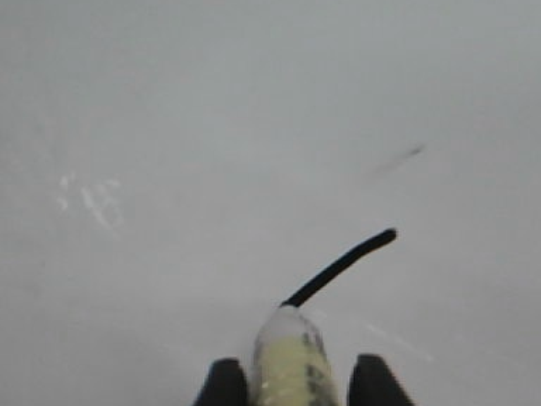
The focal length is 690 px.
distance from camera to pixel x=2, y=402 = 21 centimeters
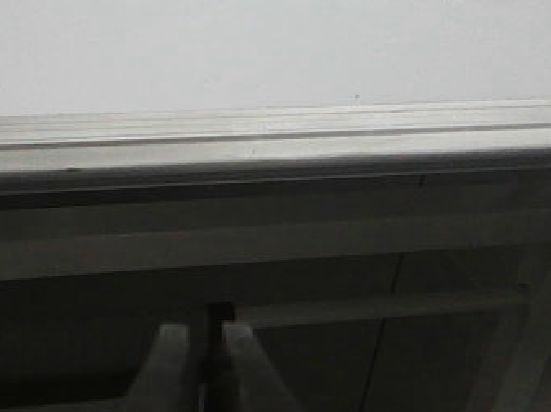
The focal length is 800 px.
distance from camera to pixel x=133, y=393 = 9 centimeters
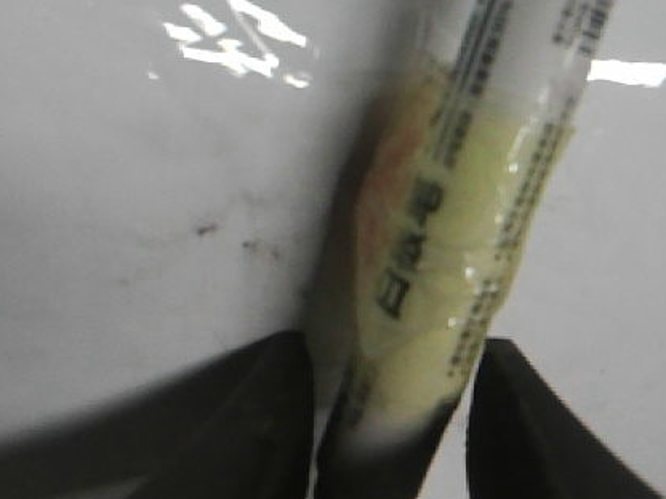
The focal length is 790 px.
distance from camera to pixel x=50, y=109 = 9 centimeters
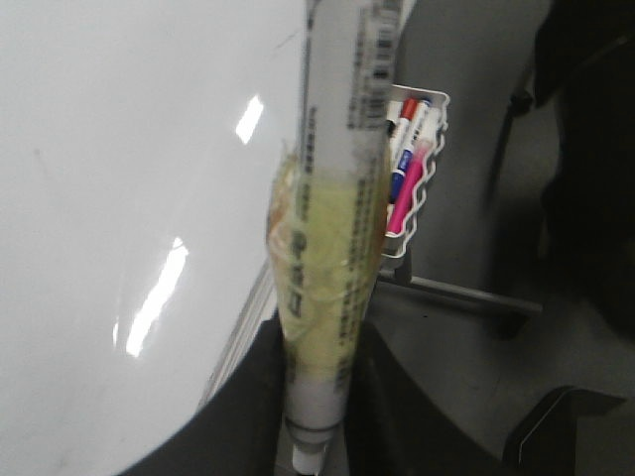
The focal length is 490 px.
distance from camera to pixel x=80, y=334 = 23 centimeters
